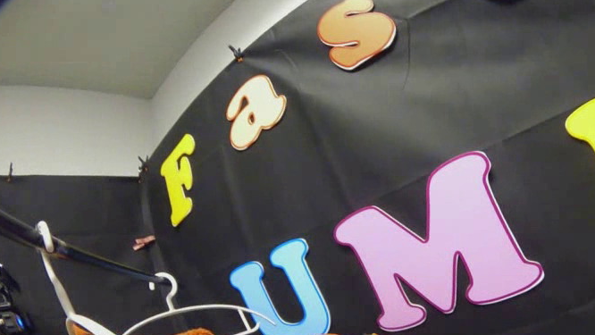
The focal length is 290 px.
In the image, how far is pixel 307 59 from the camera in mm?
726

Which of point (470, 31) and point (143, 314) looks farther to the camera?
point (143, 314)

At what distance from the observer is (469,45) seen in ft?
1.491

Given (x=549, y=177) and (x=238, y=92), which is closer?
(x=549, y=177)

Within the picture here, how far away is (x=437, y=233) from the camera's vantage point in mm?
423

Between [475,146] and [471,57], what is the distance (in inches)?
8.46

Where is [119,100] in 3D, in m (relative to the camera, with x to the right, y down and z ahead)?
(-1.590, -0.716, 2.104)

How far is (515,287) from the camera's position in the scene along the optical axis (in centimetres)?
31.6

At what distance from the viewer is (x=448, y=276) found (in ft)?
1.304

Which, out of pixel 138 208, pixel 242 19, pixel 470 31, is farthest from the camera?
pixel 242 19

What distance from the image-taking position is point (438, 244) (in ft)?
1.375

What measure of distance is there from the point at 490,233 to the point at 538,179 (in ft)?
0.434

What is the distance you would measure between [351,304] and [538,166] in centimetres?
46.9

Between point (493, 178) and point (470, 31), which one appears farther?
point (470, 31)

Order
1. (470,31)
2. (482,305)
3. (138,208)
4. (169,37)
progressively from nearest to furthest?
(482,305) → (470,31) → (138,208) → (169,37)

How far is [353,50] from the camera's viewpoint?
0.633 metres

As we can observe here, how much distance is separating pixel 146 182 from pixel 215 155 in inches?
23.09

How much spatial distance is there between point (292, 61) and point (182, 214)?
0.694m

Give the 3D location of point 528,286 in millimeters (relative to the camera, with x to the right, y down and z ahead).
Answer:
(360, 204, 302)

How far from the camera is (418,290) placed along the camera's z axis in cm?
43.0

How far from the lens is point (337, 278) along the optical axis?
55.0 centimetres

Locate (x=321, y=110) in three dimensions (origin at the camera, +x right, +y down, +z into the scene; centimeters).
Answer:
(5.2, -15.3, 65.9)

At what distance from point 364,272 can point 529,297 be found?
31.8 centimetres
